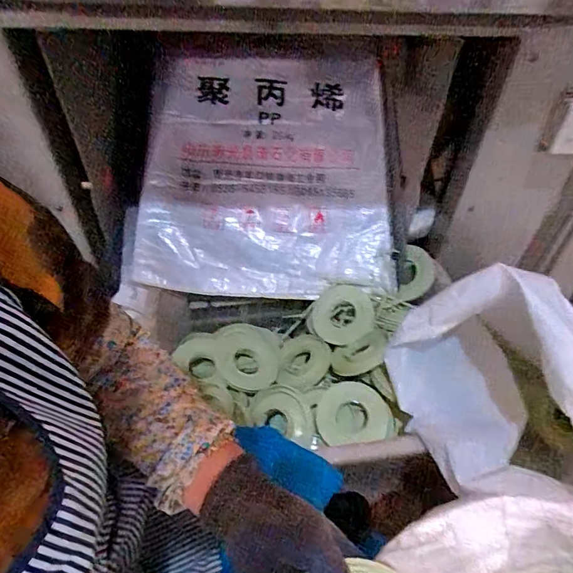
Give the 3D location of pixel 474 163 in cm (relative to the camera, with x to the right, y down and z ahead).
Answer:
(39.5, -25.8, 88.1)

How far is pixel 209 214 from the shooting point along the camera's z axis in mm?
963

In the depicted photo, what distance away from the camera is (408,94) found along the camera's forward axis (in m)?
0.920

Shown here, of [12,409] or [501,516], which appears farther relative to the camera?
[501,516]

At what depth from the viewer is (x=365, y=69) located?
949mm

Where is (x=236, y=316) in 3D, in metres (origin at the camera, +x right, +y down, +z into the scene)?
(-0.116, 0.068, 0.966)

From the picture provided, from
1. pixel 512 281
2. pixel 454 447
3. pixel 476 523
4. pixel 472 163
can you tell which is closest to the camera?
pixel 476 523

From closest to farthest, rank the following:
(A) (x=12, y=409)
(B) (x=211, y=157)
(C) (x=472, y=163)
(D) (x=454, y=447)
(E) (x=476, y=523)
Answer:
(A) (x=12, y=409)
(E) (x=476, y=523)
(D) (x=454, y=447)
(C) (x=472, y=163)
(B) (x=211, y=157)

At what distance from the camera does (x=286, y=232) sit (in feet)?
3.135

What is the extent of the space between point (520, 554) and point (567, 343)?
0.831 feet

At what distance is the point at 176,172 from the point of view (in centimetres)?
98.2

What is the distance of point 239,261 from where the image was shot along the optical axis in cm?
93.6

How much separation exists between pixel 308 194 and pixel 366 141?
7.45 inches

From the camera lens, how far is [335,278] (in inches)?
36.77

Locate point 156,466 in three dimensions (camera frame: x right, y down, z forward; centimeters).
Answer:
(-11.1, 15.4, 35.9)

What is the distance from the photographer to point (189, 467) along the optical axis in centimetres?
35.1

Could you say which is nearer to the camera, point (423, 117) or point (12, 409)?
point (12, 409)

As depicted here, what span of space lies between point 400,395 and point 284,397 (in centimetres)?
20.6

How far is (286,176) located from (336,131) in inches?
6.62

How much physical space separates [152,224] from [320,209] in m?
0.380

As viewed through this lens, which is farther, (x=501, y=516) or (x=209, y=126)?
(x=209, y=126)

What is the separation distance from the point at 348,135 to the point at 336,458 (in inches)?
28.71

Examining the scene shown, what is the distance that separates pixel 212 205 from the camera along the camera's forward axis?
966 mm
